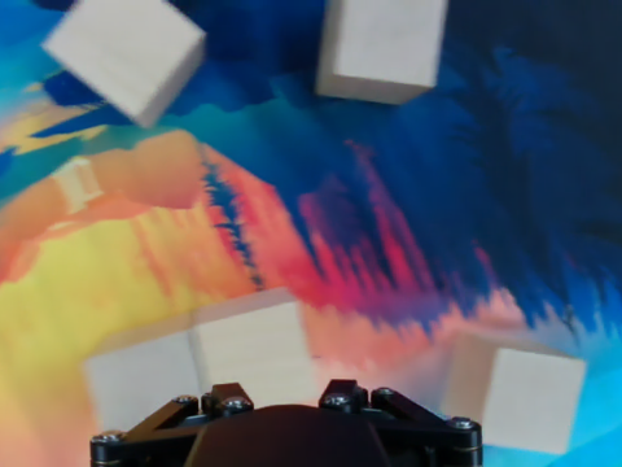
Give the depth of the spot at pixel [546, 362] relative to the camera. (Unit: mm) Number only.
365

What's the range from the camera to the spot at pixel [569, 375], in mm? Number only.
367

Is the spot at pixel [424, 339] less than 300 mm from the camera? (yes/no)
no

The spot at pixel [34, 103] is how far from the camera, in mm? Number only.
363

depth from camera for the spot at pixel [290, 336]
(Unit: mm) Number only.
337

Is distance camera to the spot at pixel [561, 378] smaller than 160 mm? (yes/no)
no

How far from the camera would you say the spot at pixel [183, 107] is, in mm? Number only.
379

